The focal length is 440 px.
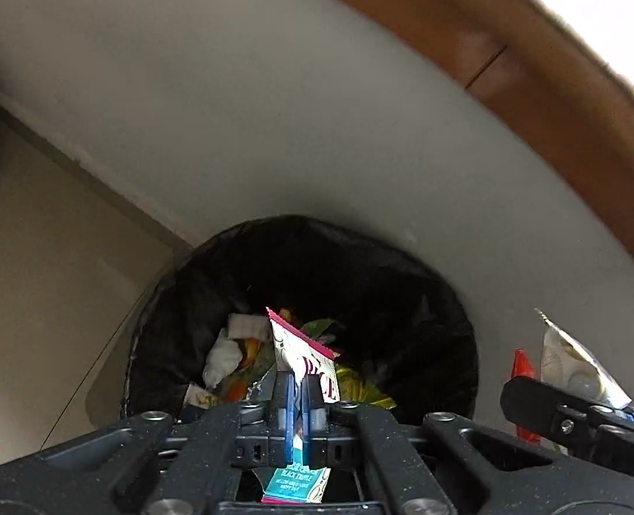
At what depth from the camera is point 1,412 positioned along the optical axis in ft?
1.83

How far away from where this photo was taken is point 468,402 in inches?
14.82

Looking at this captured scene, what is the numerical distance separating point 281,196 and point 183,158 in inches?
5.04

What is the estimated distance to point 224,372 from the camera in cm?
44.2

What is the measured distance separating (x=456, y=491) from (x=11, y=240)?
812mm

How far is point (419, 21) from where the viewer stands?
172mm

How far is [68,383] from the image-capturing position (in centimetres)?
61.3

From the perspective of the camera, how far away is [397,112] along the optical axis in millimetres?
256

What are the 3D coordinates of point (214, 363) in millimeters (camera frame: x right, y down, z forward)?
(-108, 111, 441)

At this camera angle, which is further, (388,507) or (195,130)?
(195,130)

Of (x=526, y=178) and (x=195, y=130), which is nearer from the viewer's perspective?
(x=526, y=178)

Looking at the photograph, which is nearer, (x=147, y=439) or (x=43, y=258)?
(x=147, y=439)

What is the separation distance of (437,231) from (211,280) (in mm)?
191

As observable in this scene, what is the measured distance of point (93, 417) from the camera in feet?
2.00

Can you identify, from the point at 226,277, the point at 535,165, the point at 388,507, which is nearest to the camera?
the point at 388,507

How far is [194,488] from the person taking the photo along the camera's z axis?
0.203 feet

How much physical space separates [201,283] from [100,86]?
0.869 ft

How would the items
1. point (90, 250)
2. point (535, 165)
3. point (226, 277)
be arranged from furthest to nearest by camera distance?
point (90, 250) > point (226, 277) > point (535, 165)

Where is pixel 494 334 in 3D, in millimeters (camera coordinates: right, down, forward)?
(181, 77, 415)

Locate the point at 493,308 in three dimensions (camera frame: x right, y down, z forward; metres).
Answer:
(0.163, 0.045, 0.377)

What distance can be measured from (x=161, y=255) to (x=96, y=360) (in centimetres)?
21.2

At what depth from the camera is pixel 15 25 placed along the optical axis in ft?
1.25
